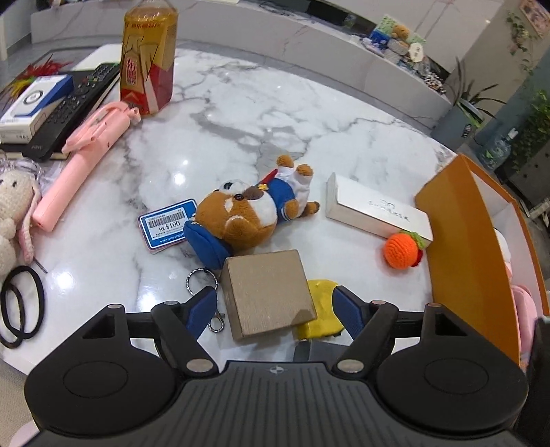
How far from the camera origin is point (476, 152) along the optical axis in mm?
1957

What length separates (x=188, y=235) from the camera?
189mm

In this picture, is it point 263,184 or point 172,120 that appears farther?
point 172,120

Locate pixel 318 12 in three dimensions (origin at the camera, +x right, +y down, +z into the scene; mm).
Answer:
(288, -1475, 1255)

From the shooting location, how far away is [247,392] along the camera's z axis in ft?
0.165

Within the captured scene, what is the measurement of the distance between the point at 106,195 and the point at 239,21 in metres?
1.502

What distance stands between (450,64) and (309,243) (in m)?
2.165

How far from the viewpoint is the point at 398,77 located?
1.365 meters

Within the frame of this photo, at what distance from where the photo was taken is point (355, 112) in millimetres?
453

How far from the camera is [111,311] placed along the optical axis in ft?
0.261

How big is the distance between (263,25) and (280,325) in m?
1.608

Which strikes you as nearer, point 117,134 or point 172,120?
point 117,134

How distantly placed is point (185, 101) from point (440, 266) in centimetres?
41.3

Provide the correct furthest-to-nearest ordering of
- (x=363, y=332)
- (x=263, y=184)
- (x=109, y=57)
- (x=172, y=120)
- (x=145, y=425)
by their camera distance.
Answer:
(x=109, y=57)
(x=172, y=120)
(x=263, y=184)
(x=363, y=332)
(x=145, y=425)

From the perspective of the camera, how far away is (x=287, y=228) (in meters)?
0.263

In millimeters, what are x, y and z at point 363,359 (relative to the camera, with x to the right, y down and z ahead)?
(25, 36, 62)

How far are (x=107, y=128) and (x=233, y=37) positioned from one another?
1.462 m

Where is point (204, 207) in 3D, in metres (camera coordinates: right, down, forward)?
(-0.055, -0.017, 0.193)

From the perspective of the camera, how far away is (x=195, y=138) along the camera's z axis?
0.286 meters

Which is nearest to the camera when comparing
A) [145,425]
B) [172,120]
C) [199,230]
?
[145,425]

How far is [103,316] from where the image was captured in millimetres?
75

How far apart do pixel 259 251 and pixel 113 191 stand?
0.160 meters
